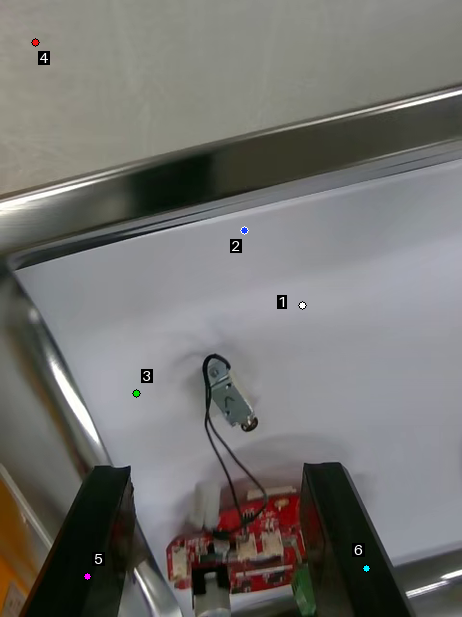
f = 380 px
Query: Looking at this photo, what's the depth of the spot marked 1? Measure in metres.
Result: roughly 0.131 meters
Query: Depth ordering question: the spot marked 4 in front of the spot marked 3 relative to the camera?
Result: yes
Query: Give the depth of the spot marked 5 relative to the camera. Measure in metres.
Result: roughly 0.069 meters
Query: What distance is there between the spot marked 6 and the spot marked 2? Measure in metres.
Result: roughly 0.088 meters
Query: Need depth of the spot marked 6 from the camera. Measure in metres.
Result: roughly 0.069 meters
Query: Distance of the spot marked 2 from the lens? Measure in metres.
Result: roughly 0.118 meters
